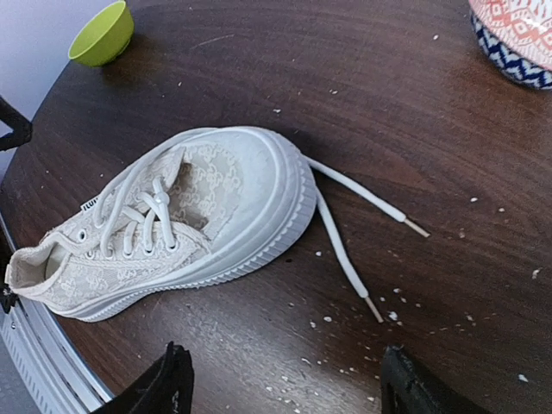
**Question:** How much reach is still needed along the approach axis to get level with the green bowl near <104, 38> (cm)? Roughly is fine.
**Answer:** 29

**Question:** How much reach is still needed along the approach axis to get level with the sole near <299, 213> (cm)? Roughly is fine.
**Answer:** 9

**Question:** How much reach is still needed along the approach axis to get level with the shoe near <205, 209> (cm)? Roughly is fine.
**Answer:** 9

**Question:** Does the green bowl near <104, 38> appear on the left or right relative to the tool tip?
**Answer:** left

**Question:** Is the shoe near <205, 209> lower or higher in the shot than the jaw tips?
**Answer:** higher

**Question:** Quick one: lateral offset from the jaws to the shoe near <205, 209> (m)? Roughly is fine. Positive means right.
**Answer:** -0.04

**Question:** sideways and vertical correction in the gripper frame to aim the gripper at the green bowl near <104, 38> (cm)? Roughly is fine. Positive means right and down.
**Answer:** [-23, -17]

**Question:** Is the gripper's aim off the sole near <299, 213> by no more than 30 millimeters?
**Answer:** yes

